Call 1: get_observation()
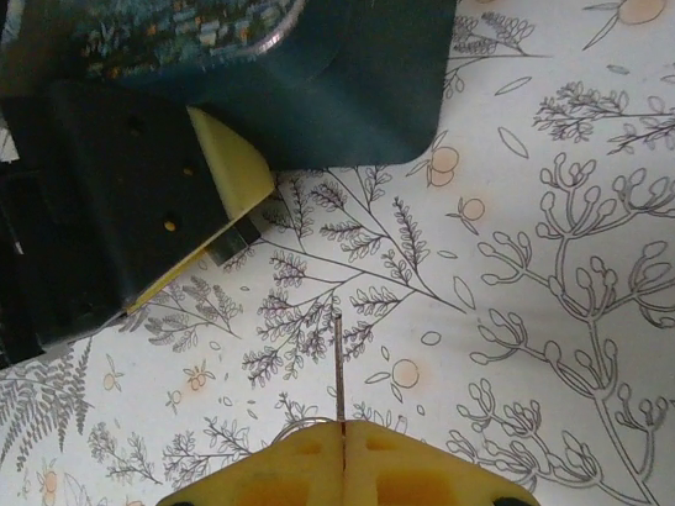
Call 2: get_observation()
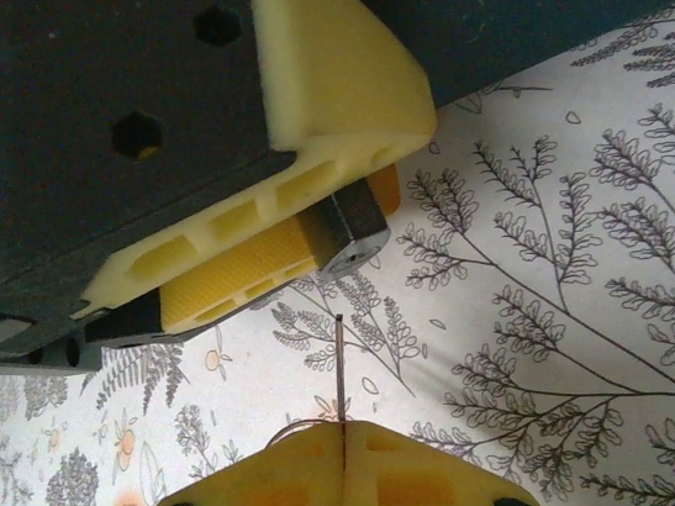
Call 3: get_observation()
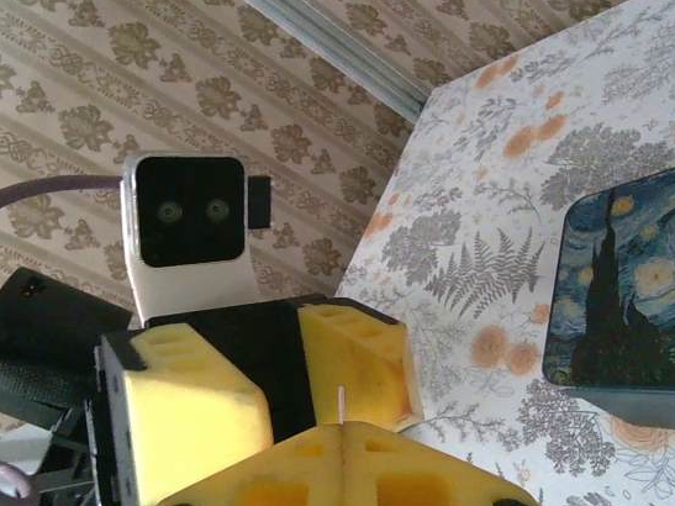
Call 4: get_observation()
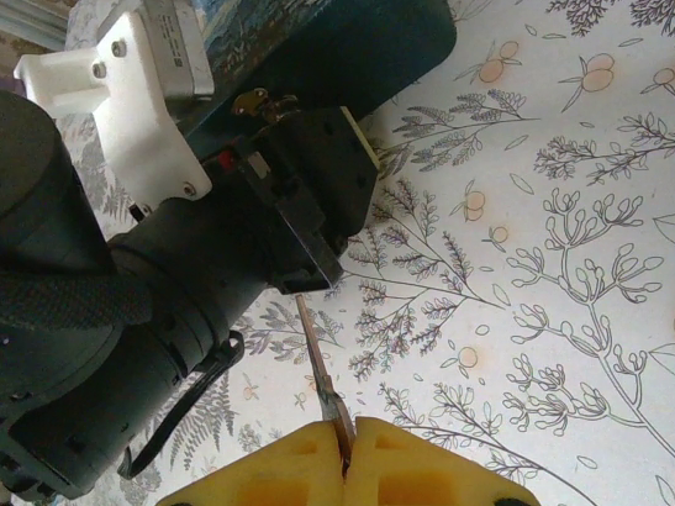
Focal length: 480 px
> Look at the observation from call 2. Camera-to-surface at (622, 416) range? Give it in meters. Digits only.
0.096
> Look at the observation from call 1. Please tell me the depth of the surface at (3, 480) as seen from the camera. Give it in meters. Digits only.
0.272
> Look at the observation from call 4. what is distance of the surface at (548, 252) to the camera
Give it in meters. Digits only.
0.192
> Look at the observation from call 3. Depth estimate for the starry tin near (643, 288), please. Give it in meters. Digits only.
0.248
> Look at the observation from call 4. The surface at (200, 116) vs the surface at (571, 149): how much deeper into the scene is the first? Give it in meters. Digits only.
0.045
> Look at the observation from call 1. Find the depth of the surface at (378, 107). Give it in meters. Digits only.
0.132
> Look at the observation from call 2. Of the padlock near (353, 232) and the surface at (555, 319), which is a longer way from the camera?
surface at (555, 319)
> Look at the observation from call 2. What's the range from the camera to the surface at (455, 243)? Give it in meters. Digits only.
0.129
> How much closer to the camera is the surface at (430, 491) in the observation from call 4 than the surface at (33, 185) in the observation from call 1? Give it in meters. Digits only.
0.046
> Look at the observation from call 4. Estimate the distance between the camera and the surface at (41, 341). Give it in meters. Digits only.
0.106
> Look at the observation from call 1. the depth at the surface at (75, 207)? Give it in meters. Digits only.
0.123
